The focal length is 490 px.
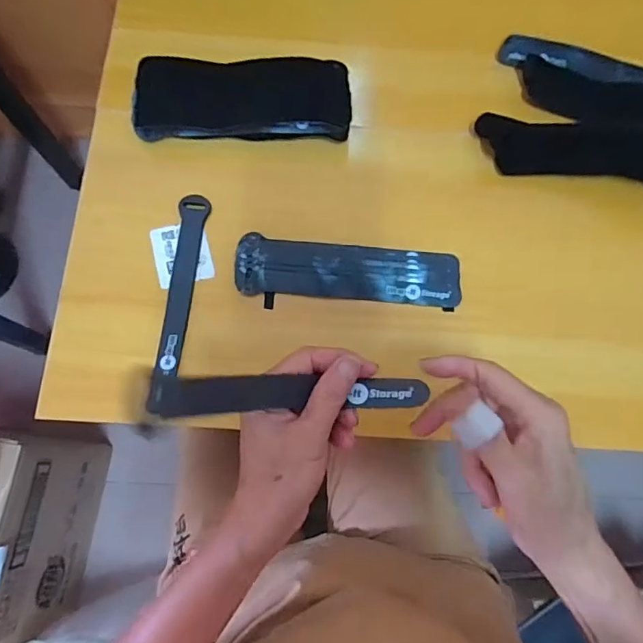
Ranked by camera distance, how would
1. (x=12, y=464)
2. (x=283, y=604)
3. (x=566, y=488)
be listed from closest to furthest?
(x=566, y=488) → (x=283, y=604) → (x=12, y=464)

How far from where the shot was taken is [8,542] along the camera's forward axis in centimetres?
60.5

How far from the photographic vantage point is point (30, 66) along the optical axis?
30.54 inches

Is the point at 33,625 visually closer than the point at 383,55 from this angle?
No

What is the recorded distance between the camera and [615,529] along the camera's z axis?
32.40 inches

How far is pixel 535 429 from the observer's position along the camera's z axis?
0.262 m

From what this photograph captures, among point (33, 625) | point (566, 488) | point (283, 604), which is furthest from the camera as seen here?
point (33, 625)

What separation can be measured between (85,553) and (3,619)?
0.220 meters

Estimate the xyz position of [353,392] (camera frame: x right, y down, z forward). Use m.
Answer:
(0.019, 0.043, 0.292)

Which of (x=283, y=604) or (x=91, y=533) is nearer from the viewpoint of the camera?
(x=283, y=604)

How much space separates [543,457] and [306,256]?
265 mm

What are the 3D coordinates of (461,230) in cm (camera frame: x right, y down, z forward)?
(13.9, -9.0, 48.3)

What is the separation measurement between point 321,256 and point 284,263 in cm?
3.5

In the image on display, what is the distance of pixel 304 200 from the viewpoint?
46.6 centimetres

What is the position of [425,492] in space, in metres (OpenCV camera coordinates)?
(0.103, 0.170, 0.478)

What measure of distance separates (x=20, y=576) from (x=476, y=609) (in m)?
0.584

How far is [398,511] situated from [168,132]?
1.402 feet

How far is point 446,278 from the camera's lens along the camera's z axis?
17.19 inches

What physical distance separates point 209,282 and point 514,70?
1.256ft

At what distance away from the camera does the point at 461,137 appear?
47.4 cm

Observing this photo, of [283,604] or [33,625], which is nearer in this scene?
[283,604]

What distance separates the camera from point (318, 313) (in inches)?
17.21

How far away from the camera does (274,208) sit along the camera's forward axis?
46.3cm
